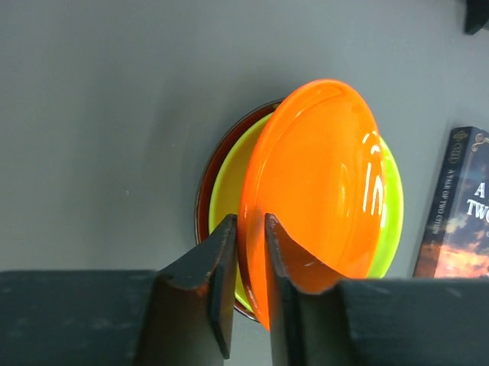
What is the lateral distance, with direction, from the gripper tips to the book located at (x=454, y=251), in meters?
It comes to 0.18 m to the right.

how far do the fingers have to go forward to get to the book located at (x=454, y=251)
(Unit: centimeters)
Estimated 4 cm.

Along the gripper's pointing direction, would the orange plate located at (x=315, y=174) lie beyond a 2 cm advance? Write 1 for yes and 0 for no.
1

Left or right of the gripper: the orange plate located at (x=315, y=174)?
Looks like right.

